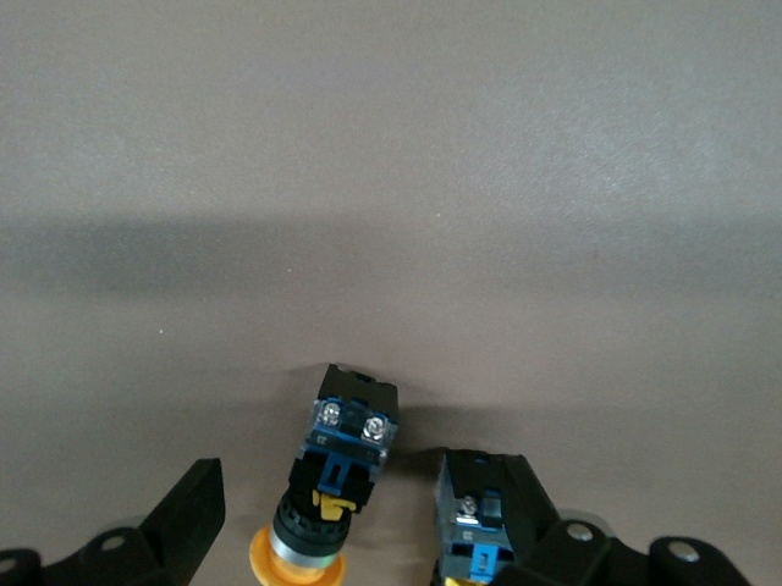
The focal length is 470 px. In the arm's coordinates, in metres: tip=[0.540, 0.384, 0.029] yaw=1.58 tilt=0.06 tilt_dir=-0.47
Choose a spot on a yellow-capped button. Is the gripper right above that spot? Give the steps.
Yellow-capped button: pixel (331, 490)
Going straight down, the gripper lands at: (362, 466)
Offset right in the image: about -0.009 m
Offset up in the image: about -0.002 m
Image right, in the arm's axes = (cos(yaw), sin(yaw)) = (cos(1.58), sin(1.58)) = (-0.009, 1.000)
Image up, in the arm's axes = (-sin(yaw), cos(yaw)) = (-1.000, -0.009)
Move = offset right * image right + offset up * image up = -0.009 * (-0.009, 1.000) + (-0.002) * (-1.000, -0.009) = (0.002, -0.009) m
Goal = tip + move = (0.540, 0.384) + (0.002, -0.009) = (0.542, 0.375) m
Length of the move = sqrt(0.002^2 + (-0.009)^2) = 0.009 m
Lined up (within 0.02 m)? 0.009 < 0.02, so yes
